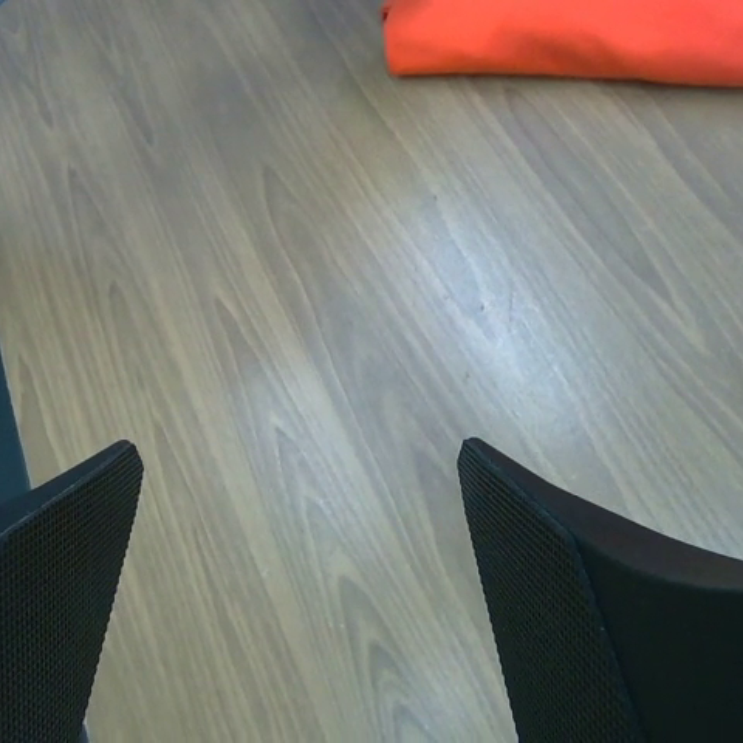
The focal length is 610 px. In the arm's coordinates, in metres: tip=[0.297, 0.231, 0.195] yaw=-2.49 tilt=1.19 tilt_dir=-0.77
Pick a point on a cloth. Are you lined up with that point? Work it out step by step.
Cloth: at (692, 42)
Spot straight below the gripper: (434, 508)
Error right in the image ≈ 0.146 m
Error up in the image ≈ 0.212 m
Image right, in the arm's axes = (cos(yaw), sin(yaw)) = (cos(-2.49), sin(-2.49)) = (-0.795, -0.606)
Image up, in the arm's axes = (-sin(yaw), cos(yaw)) = (0.606, -0.795)
Move = error right * image right + error up * image up = 0.146 * (-0.795, -0.606) + 0.212 * (0.606, -0.795) = (0.012, -0.257) m
New position = tip + move = (0.297, 0.231) + (0.012, -0.257) = (0.309, -0.026) m
Length of the move = sqrt(0.012^2 + (-0.257)^2) = 0.257 m
Lined up (within 0.02 m)? 0.257 >= 0.02, so no
